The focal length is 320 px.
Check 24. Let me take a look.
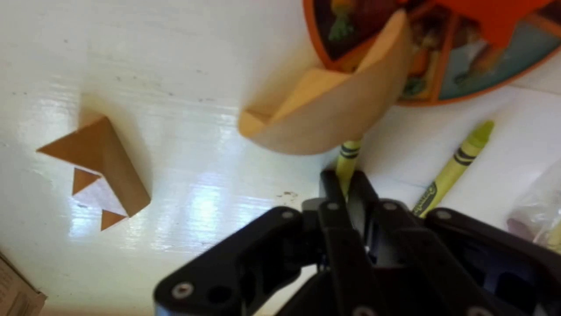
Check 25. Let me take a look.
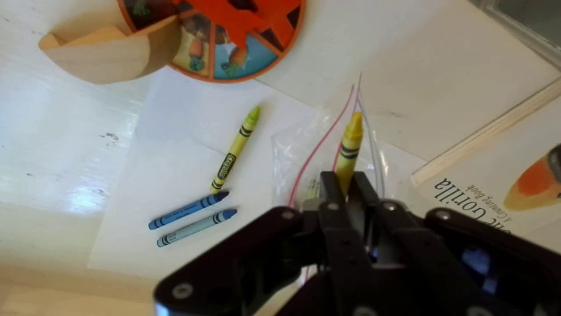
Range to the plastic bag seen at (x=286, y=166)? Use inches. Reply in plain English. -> Approximately 10.1 inches.
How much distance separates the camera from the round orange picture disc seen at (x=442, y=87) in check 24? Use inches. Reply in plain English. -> Around 5.0 inches.
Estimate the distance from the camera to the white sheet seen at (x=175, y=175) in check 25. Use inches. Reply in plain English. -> That's 10.1 inches.
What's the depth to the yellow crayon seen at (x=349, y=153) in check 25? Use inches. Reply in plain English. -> 5.9 inches from the camera.
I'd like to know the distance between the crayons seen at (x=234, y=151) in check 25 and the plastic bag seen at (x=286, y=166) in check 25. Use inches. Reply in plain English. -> roughly 1.8 inches
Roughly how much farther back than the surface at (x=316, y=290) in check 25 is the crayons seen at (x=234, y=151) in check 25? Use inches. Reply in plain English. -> About 5.8 inches further away.
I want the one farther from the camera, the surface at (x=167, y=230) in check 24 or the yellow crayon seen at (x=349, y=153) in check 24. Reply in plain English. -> The farther one is the surface at (x=167, y=230) in check 24.
